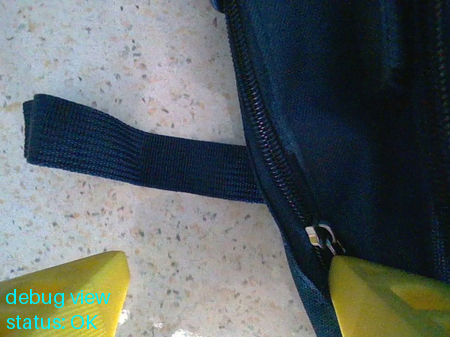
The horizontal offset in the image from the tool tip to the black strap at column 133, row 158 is 43 mm left.
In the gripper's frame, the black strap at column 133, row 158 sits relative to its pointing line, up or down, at 21 mm up.
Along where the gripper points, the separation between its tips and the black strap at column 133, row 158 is 43 mm.
